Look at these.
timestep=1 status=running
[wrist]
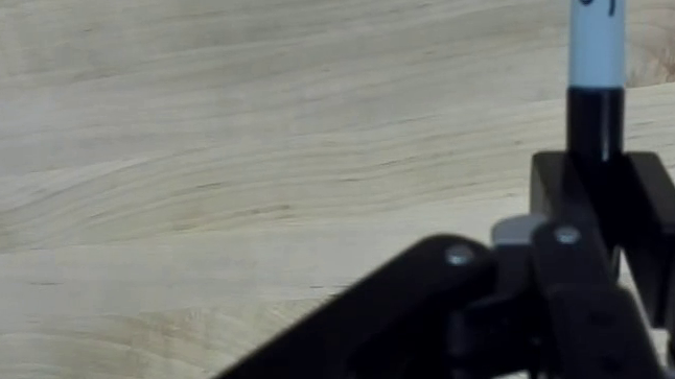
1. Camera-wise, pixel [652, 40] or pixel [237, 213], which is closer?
pixel [652, 40]
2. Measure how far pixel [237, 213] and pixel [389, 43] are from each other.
12.0 cm
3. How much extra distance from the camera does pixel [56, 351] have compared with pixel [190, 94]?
8.8 cm
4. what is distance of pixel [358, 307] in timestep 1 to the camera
10.9 cm
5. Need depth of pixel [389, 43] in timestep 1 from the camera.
33.9 cm
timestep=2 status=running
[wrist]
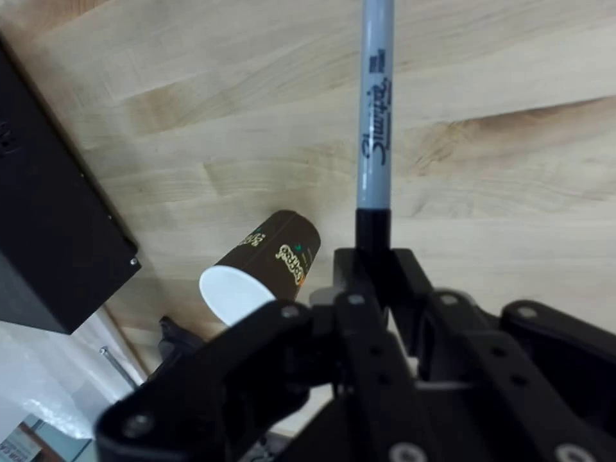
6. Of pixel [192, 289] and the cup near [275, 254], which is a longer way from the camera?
pixel [192, 289]
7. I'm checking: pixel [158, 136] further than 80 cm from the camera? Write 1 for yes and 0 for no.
0
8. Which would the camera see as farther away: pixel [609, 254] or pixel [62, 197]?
pixel [62, 197]
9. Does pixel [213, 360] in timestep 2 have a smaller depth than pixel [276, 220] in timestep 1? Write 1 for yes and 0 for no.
1
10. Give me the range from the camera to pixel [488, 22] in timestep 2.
29.7 cm
